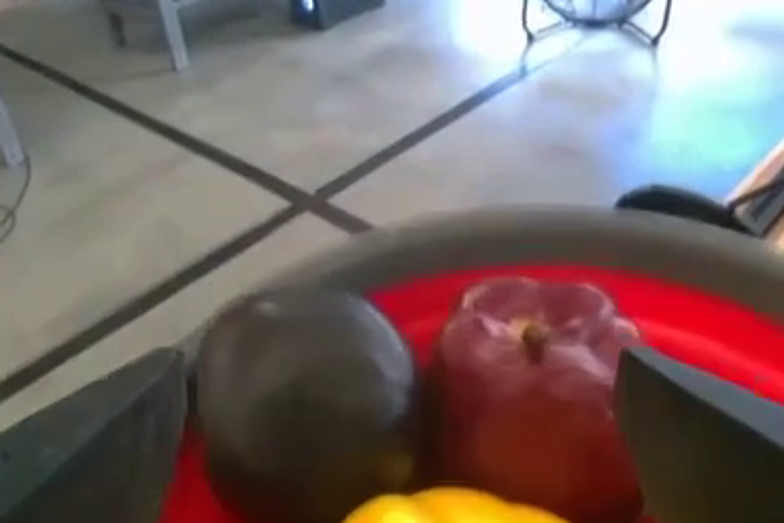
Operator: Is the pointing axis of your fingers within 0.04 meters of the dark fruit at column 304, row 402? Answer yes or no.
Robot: Yes.
